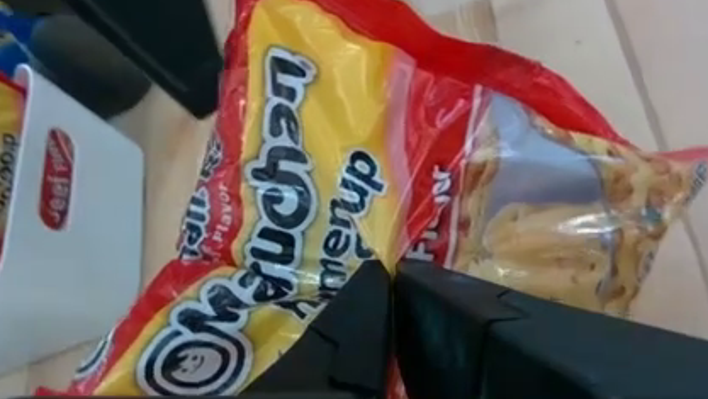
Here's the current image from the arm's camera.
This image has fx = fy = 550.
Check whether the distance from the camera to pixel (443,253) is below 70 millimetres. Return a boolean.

False

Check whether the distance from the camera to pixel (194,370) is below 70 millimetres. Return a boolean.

False

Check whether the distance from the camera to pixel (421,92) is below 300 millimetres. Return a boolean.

True

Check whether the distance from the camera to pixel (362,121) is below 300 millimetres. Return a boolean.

True

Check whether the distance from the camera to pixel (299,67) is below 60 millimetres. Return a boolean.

False

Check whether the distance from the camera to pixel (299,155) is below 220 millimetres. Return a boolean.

True

